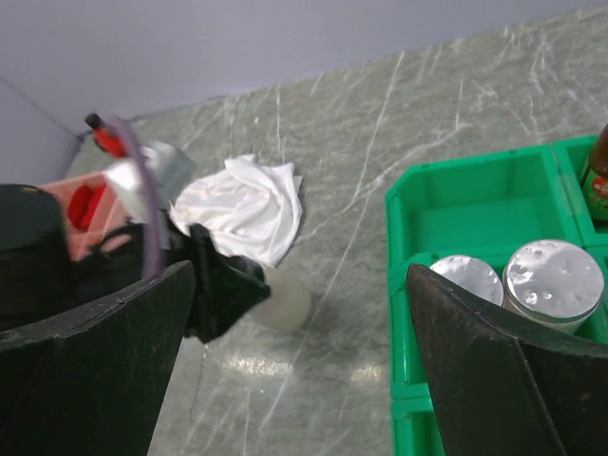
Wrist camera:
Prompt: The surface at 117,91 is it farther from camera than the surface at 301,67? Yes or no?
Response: yes

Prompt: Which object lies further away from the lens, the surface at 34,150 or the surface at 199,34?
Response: The surface at 34,150 is further away.

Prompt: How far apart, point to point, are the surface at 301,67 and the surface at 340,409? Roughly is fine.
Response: Best guess: 587 mm.

